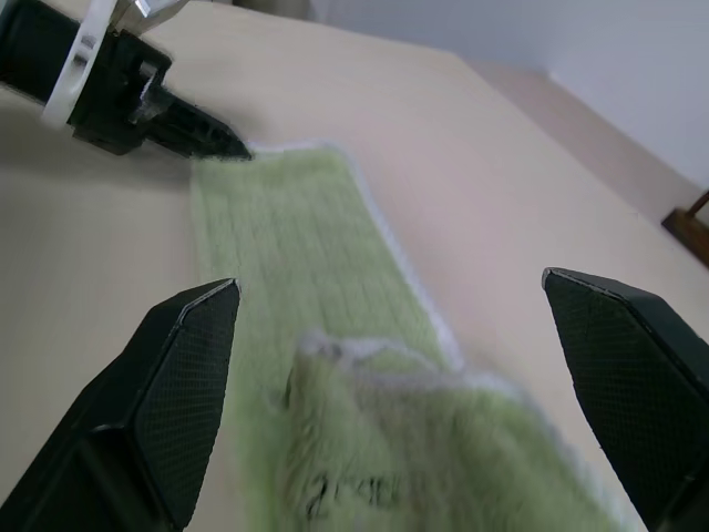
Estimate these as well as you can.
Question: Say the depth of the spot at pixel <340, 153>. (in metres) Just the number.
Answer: 0.335

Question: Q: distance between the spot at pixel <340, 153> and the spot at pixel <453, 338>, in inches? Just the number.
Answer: 6.9

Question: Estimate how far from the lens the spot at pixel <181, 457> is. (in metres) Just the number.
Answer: 0.069

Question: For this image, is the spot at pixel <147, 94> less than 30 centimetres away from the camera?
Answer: yes

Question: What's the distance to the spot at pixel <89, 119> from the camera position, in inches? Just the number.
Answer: 8.5

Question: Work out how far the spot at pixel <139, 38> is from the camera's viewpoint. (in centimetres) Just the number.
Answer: 21.5

